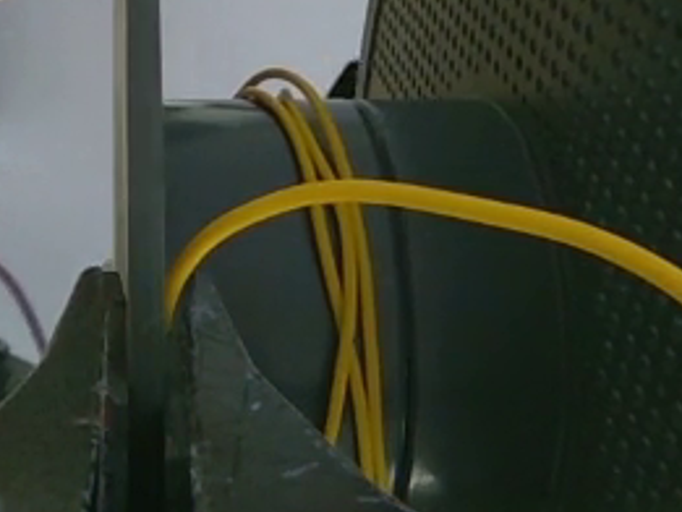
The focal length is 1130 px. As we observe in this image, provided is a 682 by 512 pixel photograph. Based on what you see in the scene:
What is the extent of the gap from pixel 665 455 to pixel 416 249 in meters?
0.048

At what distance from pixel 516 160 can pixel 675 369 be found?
51 millimetres

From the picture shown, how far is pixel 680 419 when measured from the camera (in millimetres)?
141

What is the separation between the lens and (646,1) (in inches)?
5.86

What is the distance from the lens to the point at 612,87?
156 mm

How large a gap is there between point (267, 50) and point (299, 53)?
0.075 ft

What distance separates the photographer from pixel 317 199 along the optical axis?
171 mm

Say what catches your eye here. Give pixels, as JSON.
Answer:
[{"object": "yellow wire", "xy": [341, 254]}]

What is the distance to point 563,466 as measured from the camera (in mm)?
171

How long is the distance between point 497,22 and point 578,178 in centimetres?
3.9

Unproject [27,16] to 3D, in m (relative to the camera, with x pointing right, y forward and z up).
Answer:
(-0.235, 0.808, 0.178)

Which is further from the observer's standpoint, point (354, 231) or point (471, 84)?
point (471, 84)

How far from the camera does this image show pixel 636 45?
5.93 inches

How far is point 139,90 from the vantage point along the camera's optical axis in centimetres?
11.1

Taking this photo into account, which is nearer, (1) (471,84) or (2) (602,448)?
(2) (602,448)

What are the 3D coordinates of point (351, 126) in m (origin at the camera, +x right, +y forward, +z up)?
(0.001, 0.188, 0.022)

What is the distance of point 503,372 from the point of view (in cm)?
17.5
